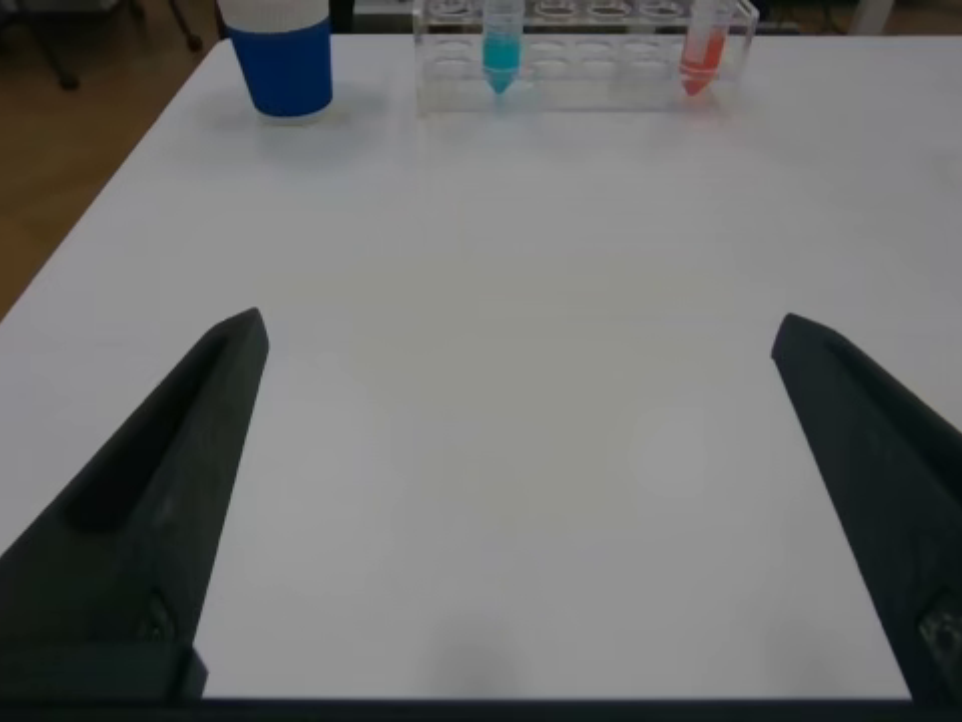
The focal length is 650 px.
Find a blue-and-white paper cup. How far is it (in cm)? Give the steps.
Location: (277, 29)
Edges: (239, 60), (329, 60)
Size in pixels = 329 − 239 = 90 px
Actual size ≈ 6.1 cm
Distance from the camera = focal length × actual size ÷ size in pixels = 650 × 6.1 ÷ 90 = 44.1 cm
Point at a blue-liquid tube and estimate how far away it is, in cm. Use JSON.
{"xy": [502, 61], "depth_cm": 46.2}
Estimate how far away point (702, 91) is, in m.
0.487
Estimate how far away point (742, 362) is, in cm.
31.1
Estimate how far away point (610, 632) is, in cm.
22.3
